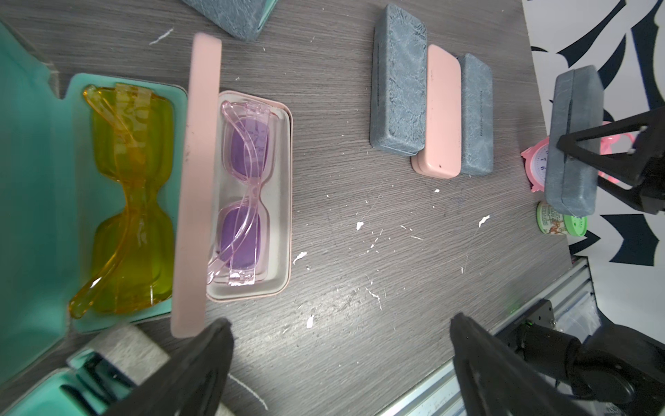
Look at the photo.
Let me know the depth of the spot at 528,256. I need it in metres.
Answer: approximately 0.424 metres
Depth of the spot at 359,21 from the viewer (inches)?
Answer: approximately 11.5 inches
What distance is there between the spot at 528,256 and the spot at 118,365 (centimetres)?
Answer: approximately 55.2 centimetres
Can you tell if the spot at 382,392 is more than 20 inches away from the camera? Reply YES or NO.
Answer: NO
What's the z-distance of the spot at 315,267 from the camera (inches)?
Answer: approximately 9.3 inches
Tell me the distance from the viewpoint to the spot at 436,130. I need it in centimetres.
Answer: approximately 29.7 centimetres
